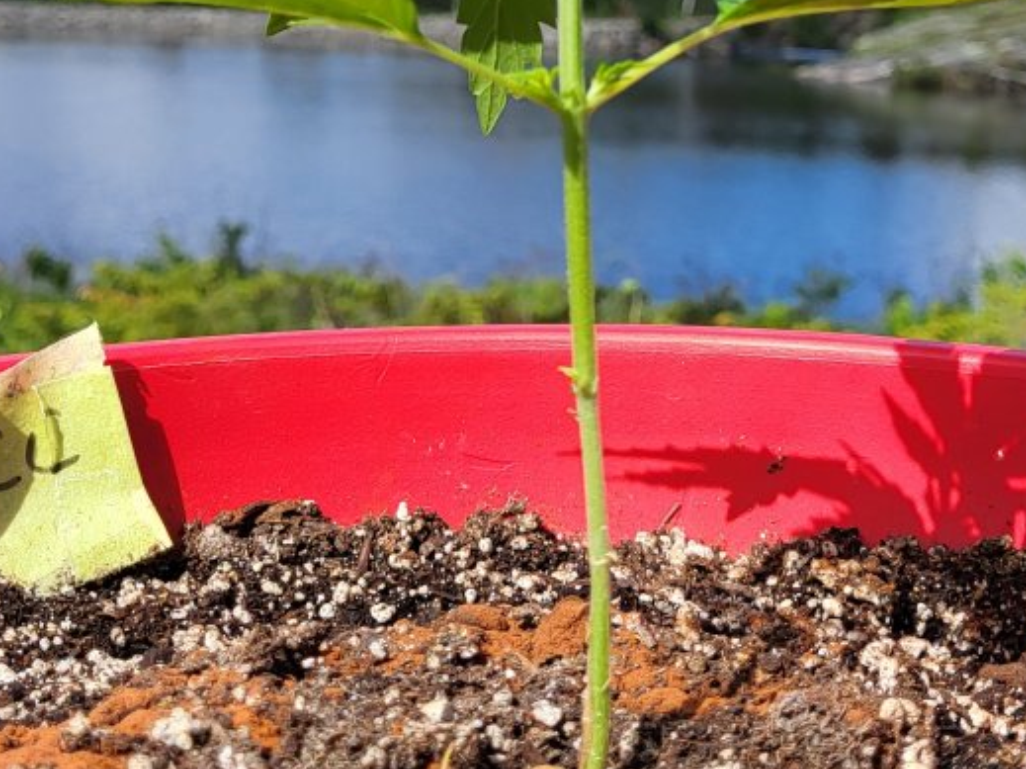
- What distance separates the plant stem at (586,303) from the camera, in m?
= 0.278
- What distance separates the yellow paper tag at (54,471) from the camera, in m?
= 0.378
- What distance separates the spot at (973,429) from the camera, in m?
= 0.391
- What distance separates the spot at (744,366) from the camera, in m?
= 0.402
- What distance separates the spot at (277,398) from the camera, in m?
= 0.403
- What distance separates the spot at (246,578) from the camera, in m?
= 0.373
